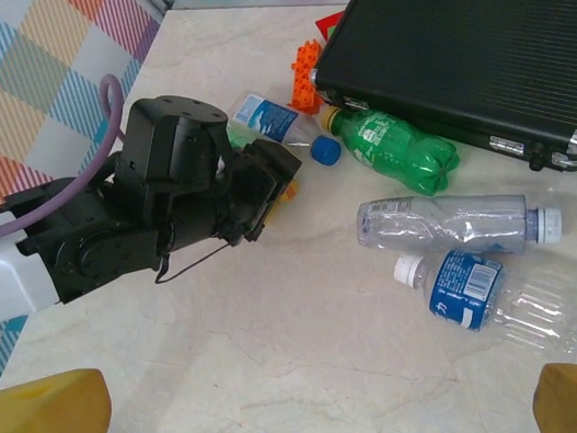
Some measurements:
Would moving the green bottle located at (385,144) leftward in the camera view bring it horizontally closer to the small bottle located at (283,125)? yes
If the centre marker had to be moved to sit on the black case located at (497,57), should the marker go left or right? right
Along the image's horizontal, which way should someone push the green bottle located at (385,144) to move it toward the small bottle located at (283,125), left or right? left
